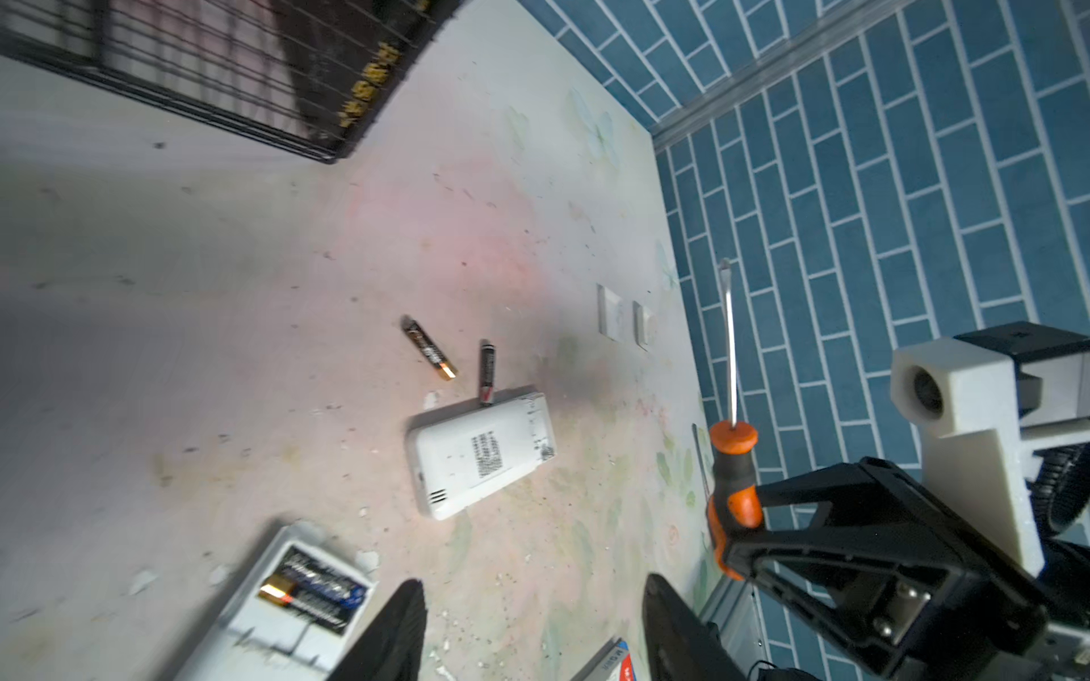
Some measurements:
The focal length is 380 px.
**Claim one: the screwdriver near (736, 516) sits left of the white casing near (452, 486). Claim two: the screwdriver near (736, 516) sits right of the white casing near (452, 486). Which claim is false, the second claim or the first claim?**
the first claim

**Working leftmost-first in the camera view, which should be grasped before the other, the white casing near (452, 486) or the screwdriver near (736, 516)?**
the white casing

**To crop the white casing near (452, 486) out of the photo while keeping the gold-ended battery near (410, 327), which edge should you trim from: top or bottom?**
bottom

